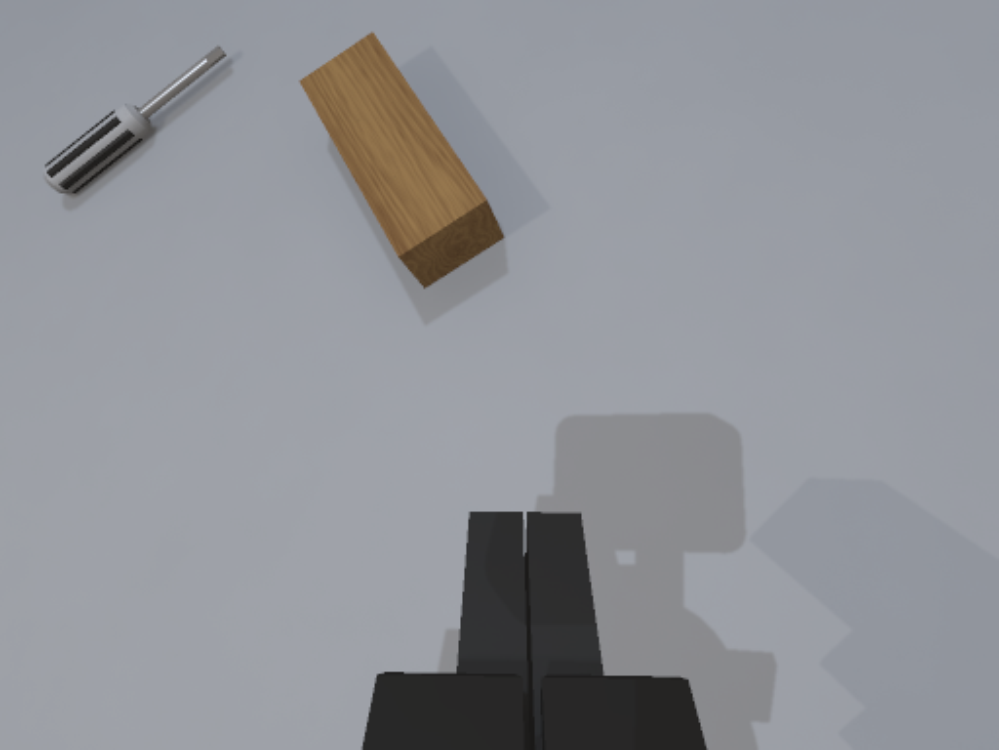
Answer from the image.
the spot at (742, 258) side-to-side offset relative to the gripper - right by 8.6 cm
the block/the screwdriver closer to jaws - the block
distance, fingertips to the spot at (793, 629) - 11.4 cm
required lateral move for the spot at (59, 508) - left
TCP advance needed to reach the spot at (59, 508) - 10.6 cm
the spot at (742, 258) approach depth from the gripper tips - 12.9 cm
